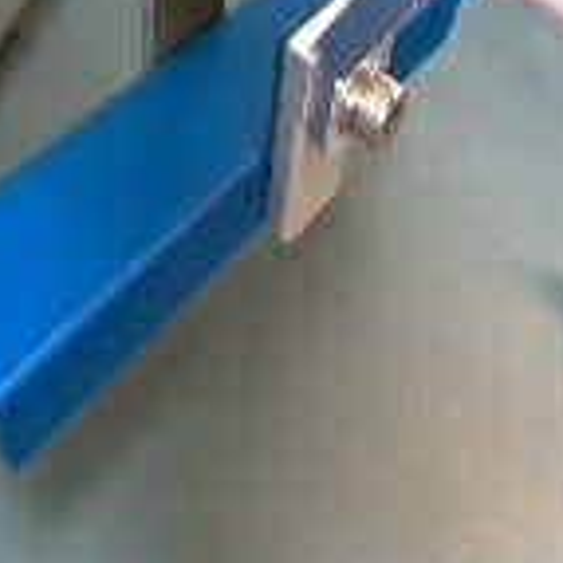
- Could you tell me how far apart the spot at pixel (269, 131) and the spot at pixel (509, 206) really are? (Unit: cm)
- 10.6 cm
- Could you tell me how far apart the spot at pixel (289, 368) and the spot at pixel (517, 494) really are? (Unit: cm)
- 6.2 cm
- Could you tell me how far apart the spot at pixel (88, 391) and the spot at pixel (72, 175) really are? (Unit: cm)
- 3.6 cm
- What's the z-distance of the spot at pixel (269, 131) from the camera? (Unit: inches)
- 5.6 in
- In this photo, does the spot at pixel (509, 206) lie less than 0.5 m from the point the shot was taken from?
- yep
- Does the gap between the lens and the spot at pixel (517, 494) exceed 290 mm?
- nope
